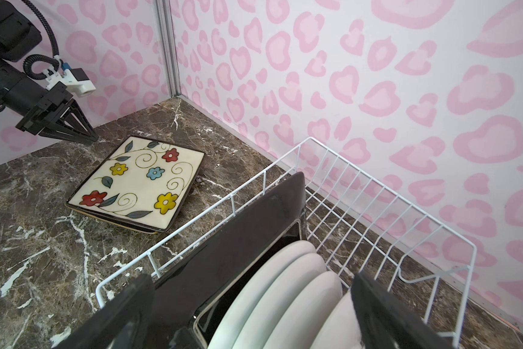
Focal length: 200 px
Prompt: what is distance of the dark-backed square plate near [246, 238] to the camera
(in mm)
Response: approximately 191 mm

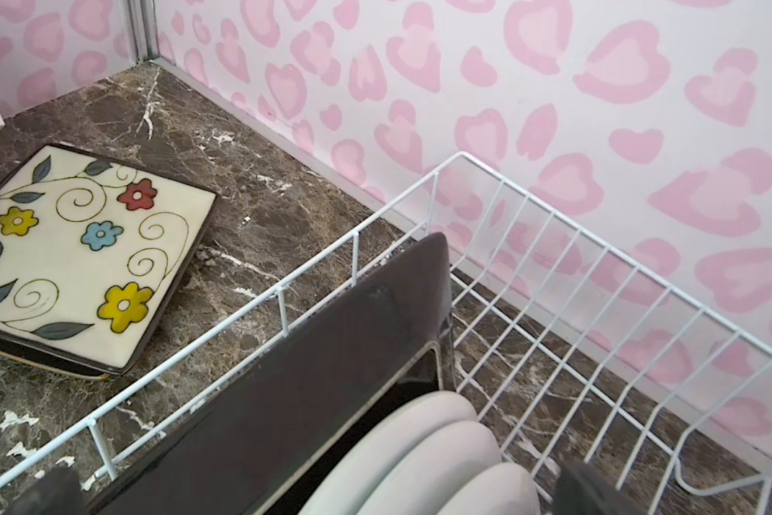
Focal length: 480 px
Prompt: what is distance of the dark-backed square plate near [303, 366] to the camera
(in mm)
Response: approximately 198 mm

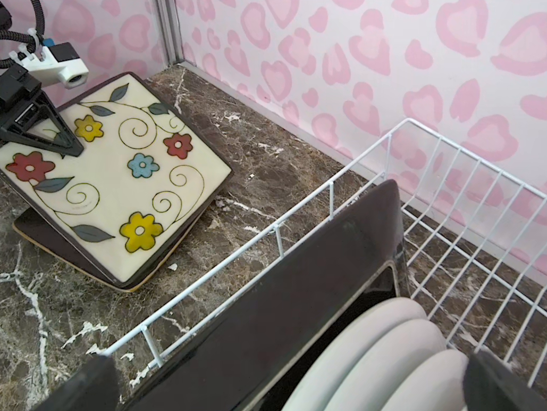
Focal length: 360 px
Prompt: what is distance of the square plate near [278, 319] to the camera
(in mm)
Response: approximately 192 mm

